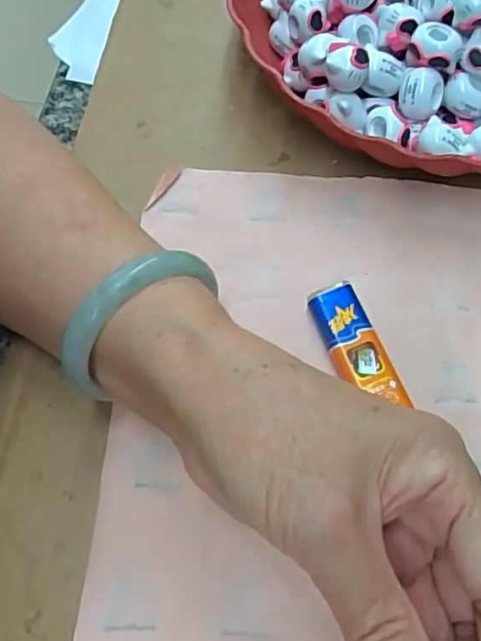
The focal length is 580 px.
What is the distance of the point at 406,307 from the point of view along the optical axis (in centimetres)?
27.5

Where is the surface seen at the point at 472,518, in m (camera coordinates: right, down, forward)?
(0.066, 0.055, 0.169)

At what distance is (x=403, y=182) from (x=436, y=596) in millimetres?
191

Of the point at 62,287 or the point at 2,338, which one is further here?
the point at 2,338

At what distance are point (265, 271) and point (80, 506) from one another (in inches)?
5.07

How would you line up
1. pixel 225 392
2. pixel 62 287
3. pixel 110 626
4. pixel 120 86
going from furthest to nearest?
pixel 120 86 > pixel 110 626 > pixel 62 287 > pixel 225 392

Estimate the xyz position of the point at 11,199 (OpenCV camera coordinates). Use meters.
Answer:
(-0.091, -0.049, 0.236)

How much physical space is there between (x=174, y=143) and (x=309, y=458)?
0.208m

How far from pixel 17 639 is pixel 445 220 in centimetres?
25.7

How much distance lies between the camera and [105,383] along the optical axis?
0.229 meters

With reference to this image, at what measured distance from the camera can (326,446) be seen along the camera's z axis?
0.170 m

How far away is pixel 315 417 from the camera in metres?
0.174

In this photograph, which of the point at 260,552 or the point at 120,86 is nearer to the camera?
the point at 260,552

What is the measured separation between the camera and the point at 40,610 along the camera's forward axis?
246mm

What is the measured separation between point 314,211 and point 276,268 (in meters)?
0.038

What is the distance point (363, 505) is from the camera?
0.548 feet

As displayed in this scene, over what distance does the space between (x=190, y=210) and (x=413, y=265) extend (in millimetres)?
116

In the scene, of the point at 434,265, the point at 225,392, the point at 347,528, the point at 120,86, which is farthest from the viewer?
the point at 120,86

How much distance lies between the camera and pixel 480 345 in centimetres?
27.0

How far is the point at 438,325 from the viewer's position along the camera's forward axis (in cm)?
27.1

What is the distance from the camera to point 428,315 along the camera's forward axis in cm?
27.3

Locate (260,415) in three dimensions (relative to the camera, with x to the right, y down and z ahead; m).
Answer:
(0.006, 0.026, 0.174)

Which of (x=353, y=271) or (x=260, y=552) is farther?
(x=353, y=271)
